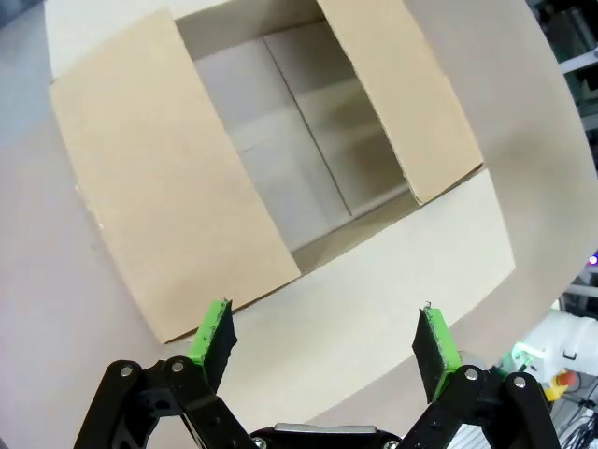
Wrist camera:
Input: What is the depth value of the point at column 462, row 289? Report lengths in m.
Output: About 0.353 meters
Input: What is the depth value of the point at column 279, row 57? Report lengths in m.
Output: About 0.394 meters
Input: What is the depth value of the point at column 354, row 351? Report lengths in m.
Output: About 0.309 meters
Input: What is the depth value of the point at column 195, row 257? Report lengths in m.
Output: About 0.254 meters
